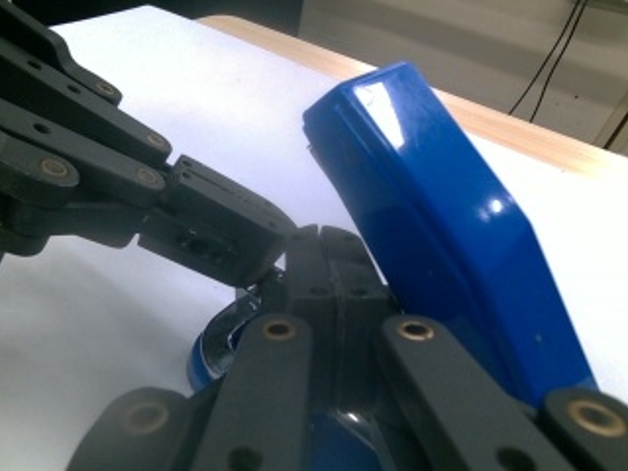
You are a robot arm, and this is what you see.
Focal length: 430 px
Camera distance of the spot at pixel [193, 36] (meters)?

0.359 m

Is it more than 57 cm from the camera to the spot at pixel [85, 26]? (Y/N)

N

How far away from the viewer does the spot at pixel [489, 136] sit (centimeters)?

33.1 cm

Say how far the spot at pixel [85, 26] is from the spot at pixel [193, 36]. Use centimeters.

9.6 cm

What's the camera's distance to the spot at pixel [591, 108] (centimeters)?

118.9 cm

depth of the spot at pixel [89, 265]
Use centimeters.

16.4 cm

